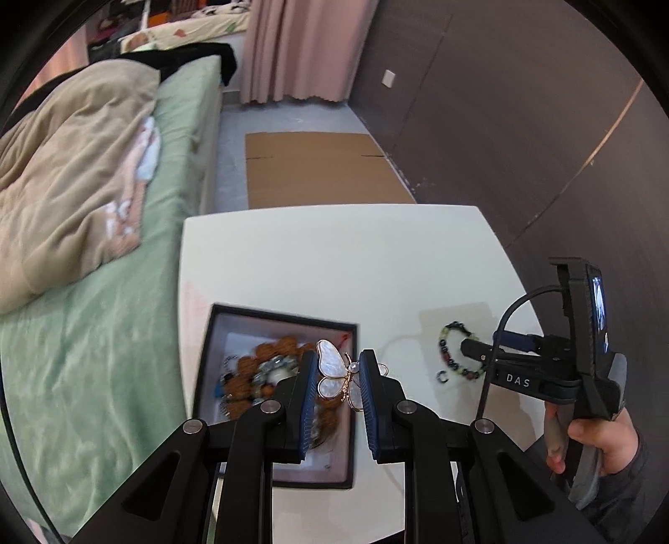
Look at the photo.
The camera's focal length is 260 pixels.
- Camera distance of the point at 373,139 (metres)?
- Approximately 1.238 m.
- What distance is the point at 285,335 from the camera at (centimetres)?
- Approximately 19.4 cm.
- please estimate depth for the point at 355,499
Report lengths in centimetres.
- Approximately 16.3 cm.
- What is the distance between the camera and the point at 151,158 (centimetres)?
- Approximately 28.6 cm.
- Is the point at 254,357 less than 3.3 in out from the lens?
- Nope.
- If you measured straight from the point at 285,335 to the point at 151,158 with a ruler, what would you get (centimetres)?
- Approximately 36.0 cm.
